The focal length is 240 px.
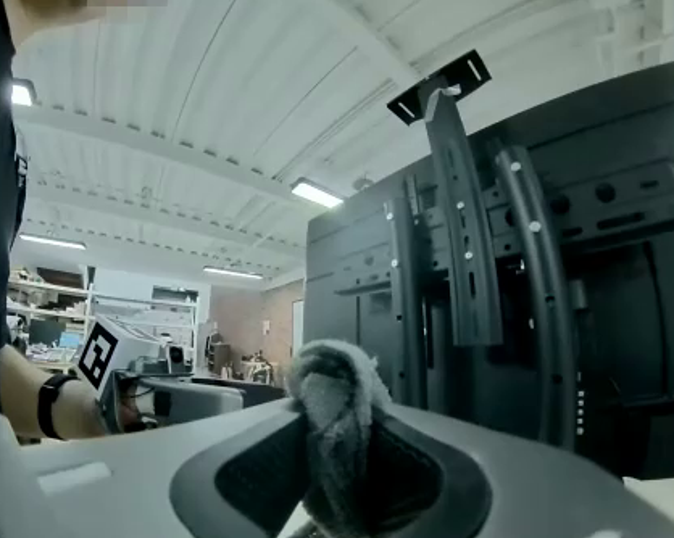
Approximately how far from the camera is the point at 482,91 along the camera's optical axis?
1.409 meters

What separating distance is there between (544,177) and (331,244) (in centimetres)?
59.9

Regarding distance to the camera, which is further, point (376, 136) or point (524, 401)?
point (376, 136)

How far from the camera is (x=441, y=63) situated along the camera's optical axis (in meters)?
1.269

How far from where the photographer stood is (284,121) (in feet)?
5.910

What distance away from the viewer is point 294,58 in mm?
1285

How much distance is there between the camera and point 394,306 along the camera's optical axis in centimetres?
39.4

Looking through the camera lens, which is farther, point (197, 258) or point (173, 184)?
point (197, 258)

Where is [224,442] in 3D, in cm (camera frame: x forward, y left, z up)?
(6.0, 3.4, -5.2)

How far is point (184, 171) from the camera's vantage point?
7.449ft

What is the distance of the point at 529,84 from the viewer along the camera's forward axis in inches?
49.40

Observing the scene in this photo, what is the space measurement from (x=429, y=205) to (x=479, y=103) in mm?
1746

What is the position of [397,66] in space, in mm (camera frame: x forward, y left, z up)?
(1237, -368, 1252)

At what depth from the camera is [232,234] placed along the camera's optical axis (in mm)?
3726

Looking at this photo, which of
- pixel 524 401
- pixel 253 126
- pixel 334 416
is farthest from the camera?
pixel 253 126

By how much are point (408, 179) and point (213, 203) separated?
3037 millimetres

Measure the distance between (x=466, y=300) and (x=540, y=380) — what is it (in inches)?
6.13
